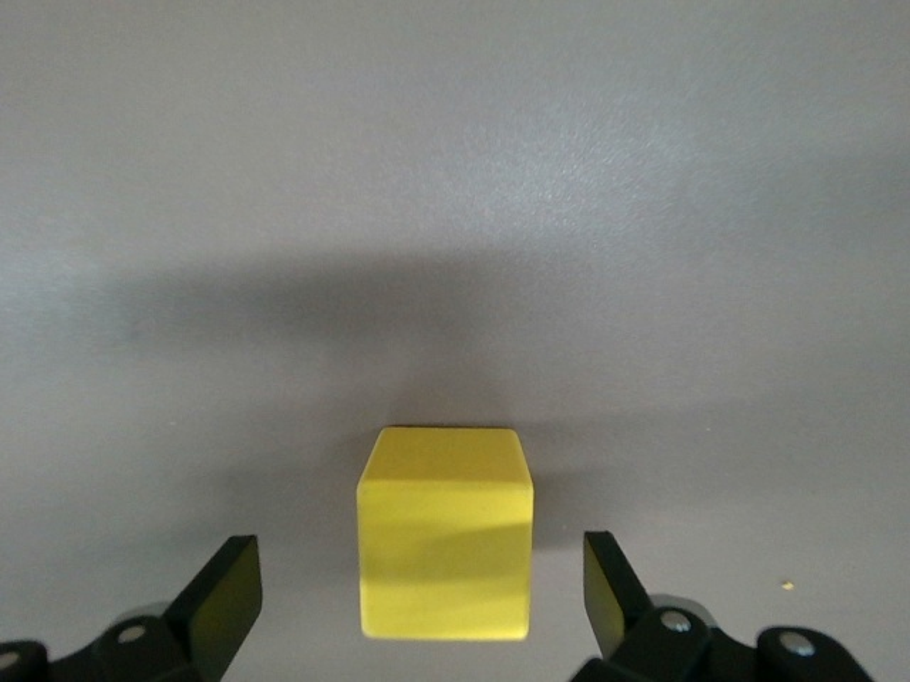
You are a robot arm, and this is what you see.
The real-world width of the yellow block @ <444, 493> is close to 0.049 m.
